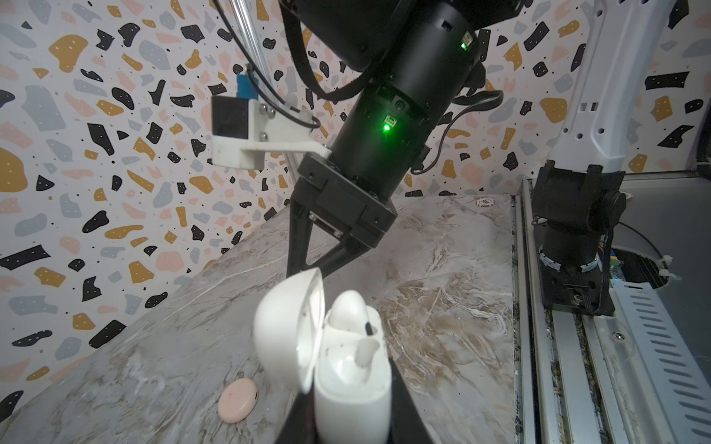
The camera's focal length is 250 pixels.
The depth of the white charging case at column 351, row 383 is 6.2 centimetres.
The camera is separated from the point at column 97, row 16 by 49.6 centimetres.
Of the point at column 394, row 127 and the point at column 114, row 127, the more remote from the camera is the point at column 114, row 127.
